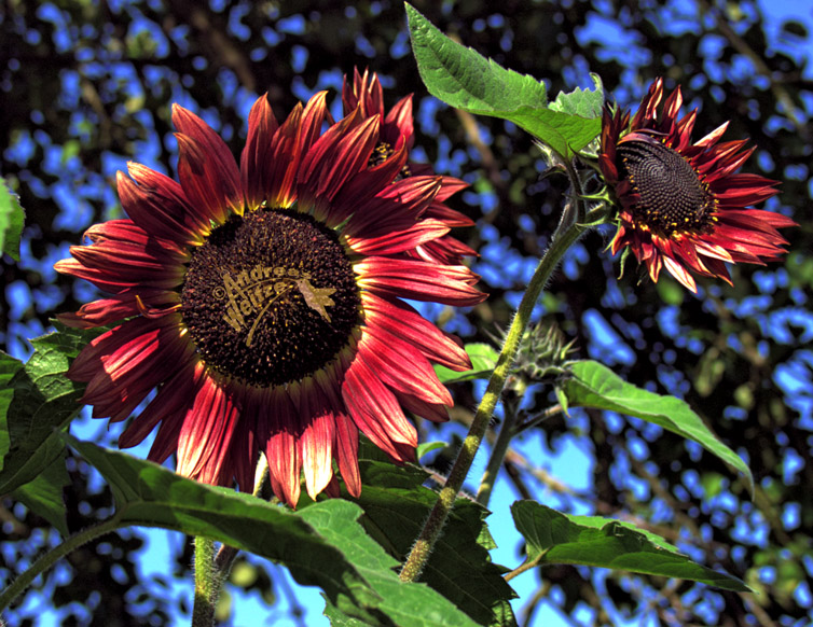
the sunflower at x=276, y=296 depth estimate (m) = 0.454
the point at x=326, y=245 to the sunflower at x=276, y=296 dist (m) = 0.029
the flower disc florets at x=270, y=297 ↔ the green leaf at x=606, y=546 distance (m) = 0.150
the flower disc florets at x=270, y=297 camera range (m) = 0.454
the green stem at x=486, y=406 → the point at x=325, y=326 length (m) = 0.076
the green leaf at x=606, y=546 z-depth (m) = 0.457
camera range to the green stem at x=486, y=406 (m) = 0.421
